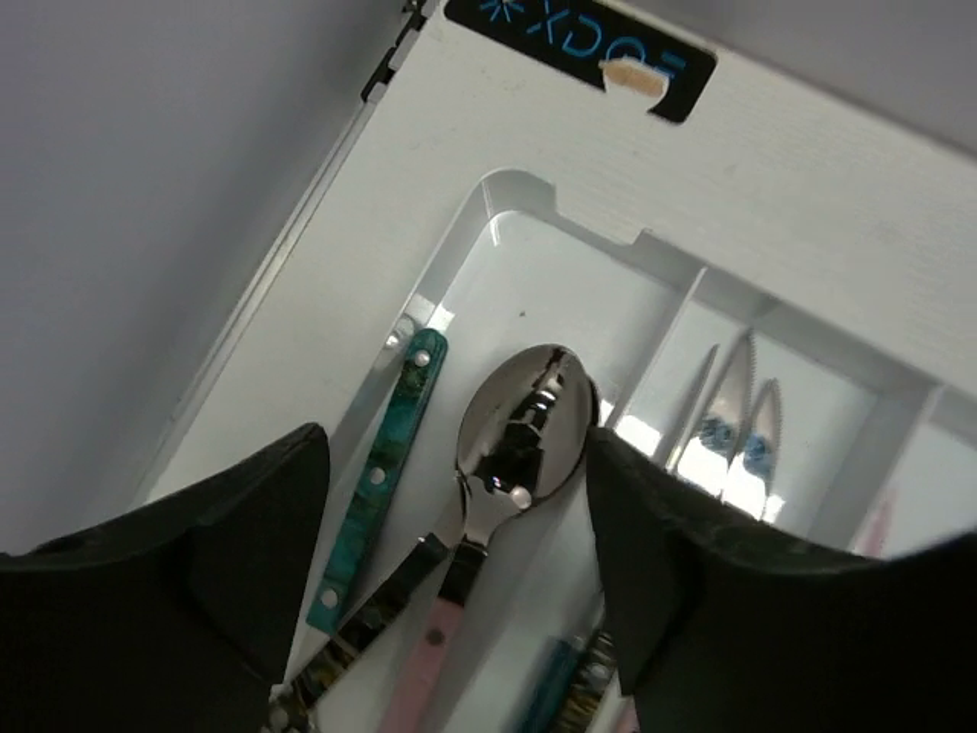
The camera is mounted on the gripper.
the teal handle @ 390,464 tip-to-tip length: 11.5 cm
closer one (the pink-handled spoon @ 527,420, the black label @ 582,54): The pink-handled spoon
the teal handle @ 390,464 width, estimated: 1.3 cm
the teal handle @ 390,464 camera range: 21.9 cm
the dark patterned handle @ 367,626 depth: 20.5 cm
